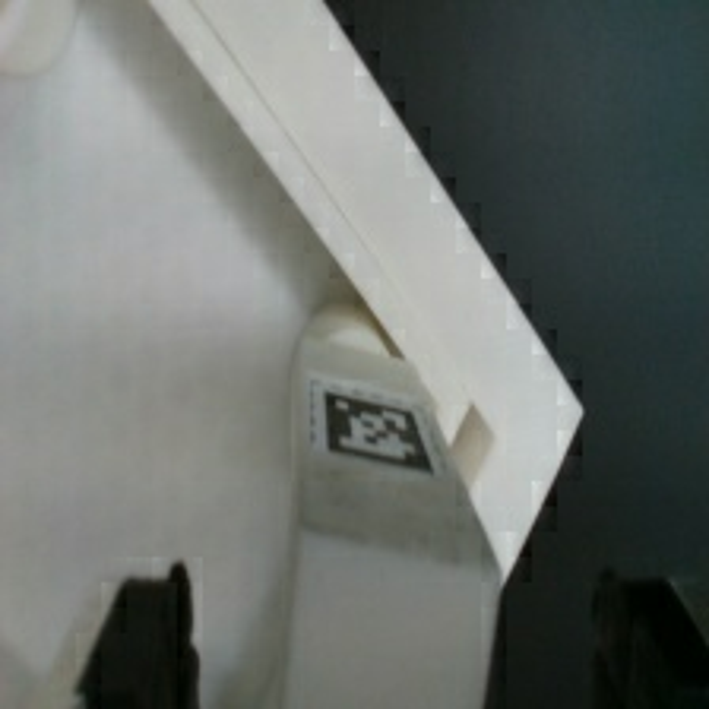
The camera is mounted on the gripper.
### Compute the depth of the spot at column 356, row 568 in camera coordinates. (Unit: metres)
0.075 metres

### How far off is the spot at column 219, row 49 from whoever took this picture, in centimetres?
12.3 centimetres

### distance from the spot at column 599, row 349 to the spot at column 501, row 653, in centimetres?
7.2 centimetres

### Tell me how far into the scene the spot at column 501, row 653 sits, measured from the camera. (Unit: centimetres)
18.8 centimetres

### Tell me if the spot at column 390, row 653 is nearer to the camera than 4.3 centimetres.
No

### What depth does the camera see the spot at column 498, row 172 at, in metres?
0.166 metres

